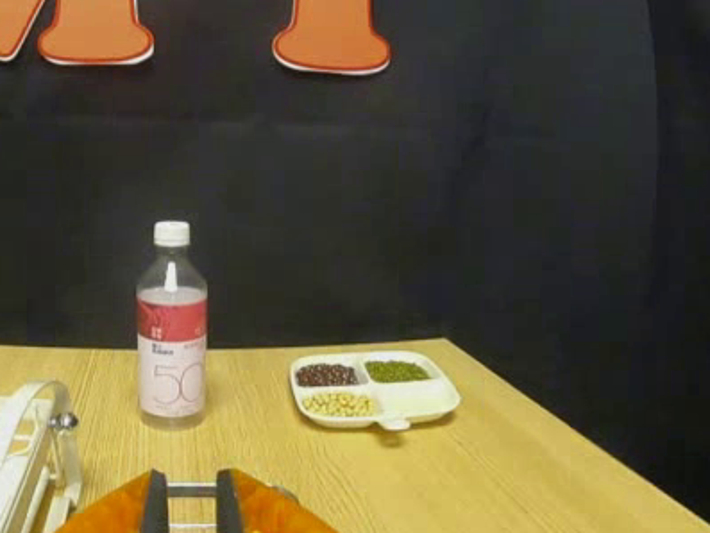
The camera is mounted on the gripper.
<question>How much extra depth does point column 342, row 244 have over point column 642, row 485? Report lengths in cm.</question>
<answer>35.3 cm, approximately.</answer>
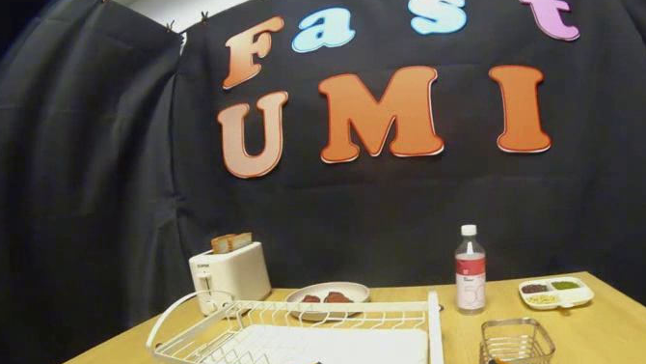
<question>How much extra depth does the white toaster at column 230, row 271 have over the divided snack tray at column 556, row 292? Report lengths in cm.</question>
<answer>20.0 cm, approximately.</answer>
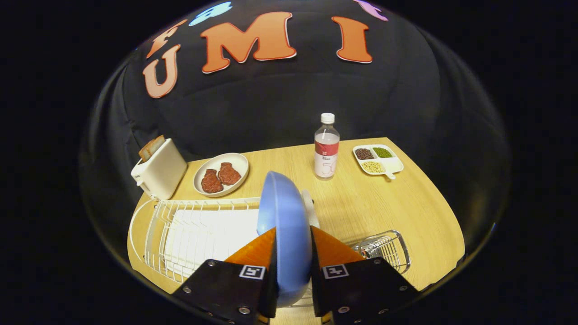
<question>How much extra depth does point column 344, row 231 have over point column 290, row 231? Report lengths in cm.</question>
<answer>16.7 cm, approximately.</answer>
